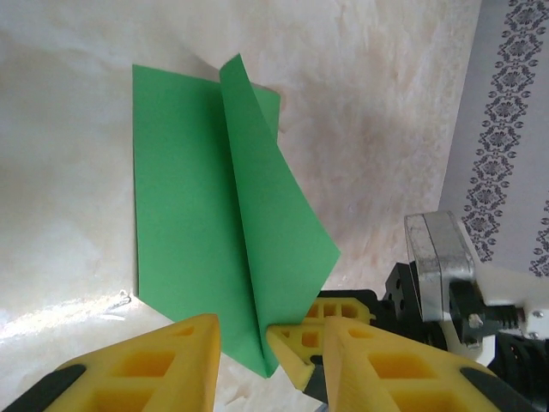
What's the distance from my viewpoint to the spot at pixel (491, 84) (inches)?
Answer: 26.8 in
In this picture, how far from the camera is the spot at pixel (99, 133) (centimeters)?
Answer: 12.5 cm
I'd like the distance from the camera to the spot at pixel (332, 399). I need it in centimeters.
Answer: 8.4 cm
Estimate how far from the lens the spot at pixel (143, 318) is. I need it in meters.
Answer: 0.157 m
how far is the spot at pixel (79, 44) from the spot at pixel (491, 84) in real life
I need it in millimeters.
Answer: 795 mm
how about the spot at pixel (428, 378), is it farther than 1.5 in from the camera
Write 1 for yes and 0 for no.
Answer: 1
